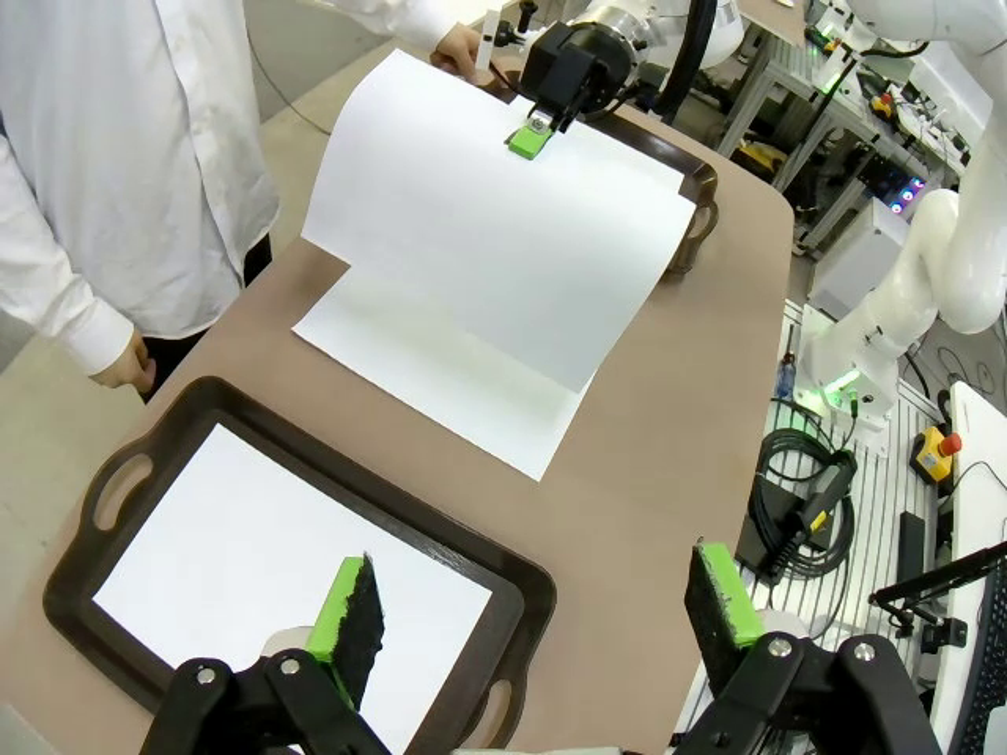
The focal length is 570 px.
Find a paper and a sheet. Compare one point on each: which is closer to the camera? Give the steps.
Paper: pixel (543, 252), depth ≈ 45.0 cm
Sheet: pixel (400, 342), depth ≈ 58.5 cm
Depths: 45.0 < 58.5
Answer: paper
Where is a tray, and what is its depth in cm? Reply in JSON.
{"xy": [505, 637], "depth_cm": 46.6}
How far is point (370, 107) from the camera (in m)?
0.438
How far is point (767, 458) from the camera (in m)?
0.789
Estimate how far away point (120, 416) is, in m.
1.358
